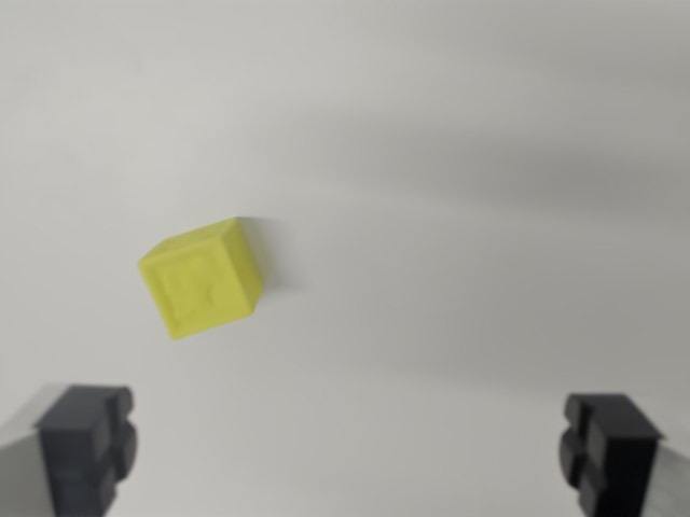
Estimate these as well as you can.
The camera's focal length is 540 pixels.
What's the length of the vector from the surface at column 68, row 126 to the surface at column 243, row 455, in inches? Straight line: 10.4 inches.
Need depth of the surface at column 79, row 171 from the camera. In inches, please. Roughly 14.2 inches.
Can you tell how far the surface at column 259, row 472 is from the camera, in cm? The surface at column 259, row 472 sits about 42.4 centimetres away.
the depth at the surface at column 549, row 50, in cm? Close to 34.8 centimetres.
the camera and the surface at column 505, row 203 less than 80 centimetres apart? yes
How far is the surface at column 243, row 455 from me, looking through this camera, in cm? I'd say 42.0 centimetres.
